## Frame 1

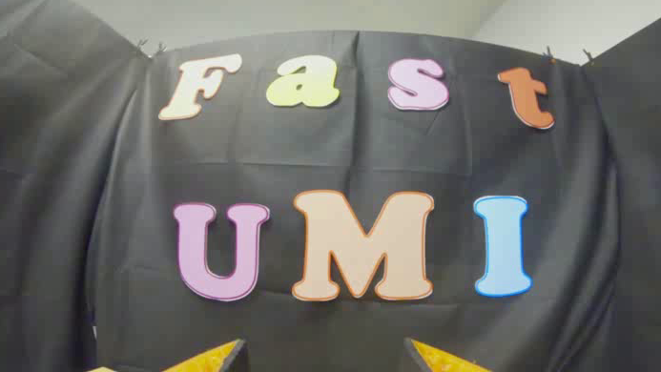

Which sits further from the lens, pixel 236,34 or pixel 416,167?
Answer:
pixel 236,34
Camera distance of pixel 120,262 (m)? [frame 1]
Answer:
0.806 m
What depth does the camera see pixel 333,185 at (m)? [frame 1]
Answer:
0.819 m
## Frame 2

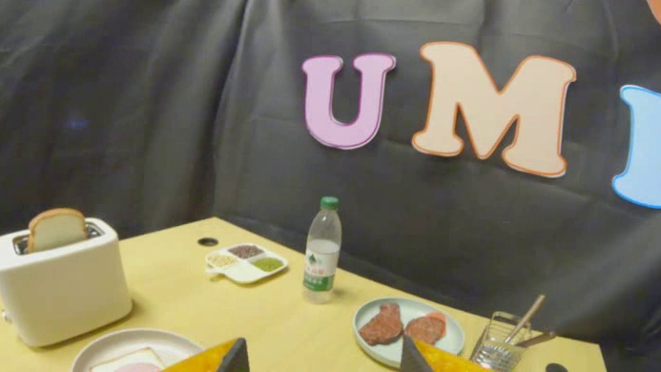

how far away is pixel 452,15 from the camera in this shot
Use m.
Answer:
0.621 m
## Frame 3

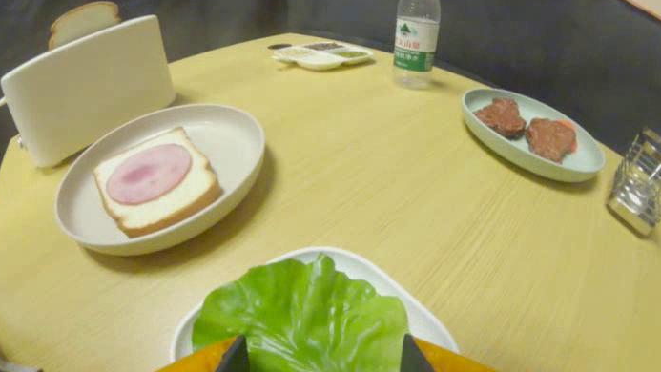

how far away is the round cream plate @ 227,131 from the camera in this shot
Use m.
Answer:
0.318 m
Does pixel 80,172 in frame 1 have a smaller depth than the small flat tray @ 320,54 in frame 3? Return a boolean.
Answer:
false
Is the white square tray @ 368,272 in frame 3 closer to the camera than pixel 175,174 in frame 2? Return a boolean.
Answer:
true
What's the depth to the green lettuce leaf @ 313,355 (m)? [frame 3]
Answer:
0.139 m
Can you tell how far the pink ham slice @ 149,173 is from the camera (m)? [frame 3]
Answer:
0.244 m
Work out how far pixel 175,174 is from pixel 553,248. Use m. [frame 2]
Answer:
1.133 m
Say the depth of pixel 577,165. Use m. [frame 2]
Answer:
0.511 m
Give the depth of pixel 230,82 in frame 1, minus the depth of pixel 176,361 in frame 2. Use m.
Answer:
0.663 m
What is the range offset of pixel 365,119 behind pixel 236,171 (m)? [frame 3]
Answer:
0.103 m
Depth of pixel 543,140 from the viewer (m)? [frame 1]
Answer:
0.816 m
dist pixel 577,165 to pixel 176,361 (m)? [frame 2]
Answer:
0.832 m
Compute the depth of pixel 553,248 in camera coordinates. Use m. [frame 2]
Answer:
0.544 m
